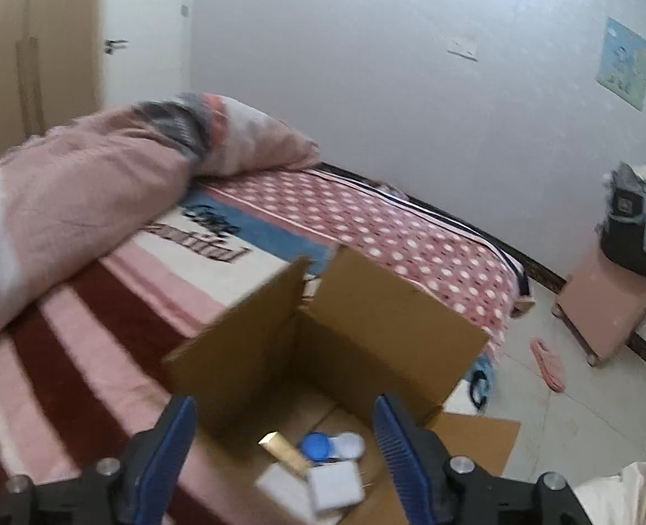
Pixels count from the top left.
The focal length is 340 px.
Q: So is the surface at <341, 437> further from the camera than 0.1 m, would you say? (yes/no)
A: yes
Q: Find the distance between the surface at <471, 347> and the camera. [m]
A: 0.243 m
Q: How much further away from here is the surface at <568, 407> than the surface at <204, 502>, in m?
A: 0.726 m
Q: Depth to the surface at <519, 207>, please. [m]
A: 1.599 m
Q: Camera-to-surface at <174, 521> range, in m?
A: 0.218 m
